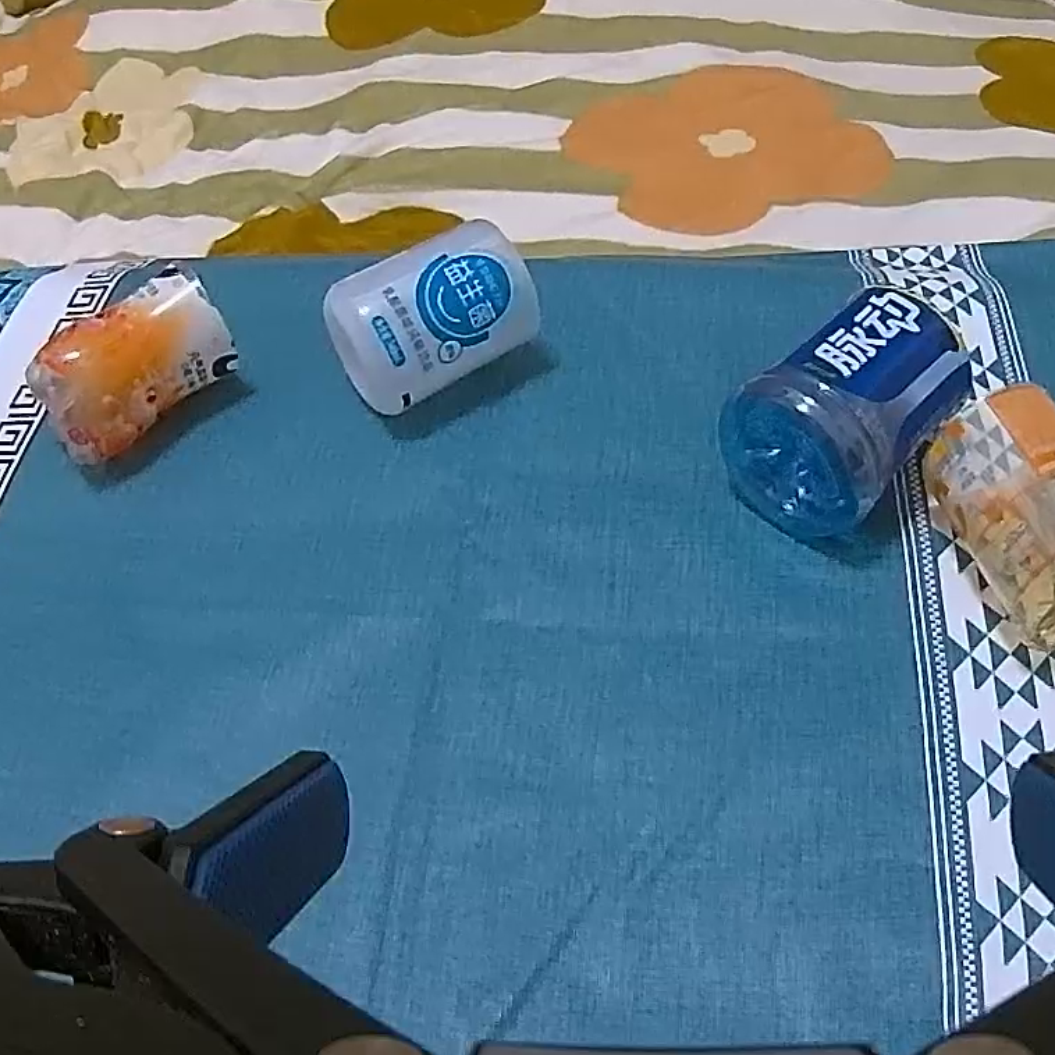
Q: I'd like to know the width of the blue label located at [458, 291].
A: 3.9cm
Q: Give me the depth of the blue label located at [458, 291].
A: 40.2cm
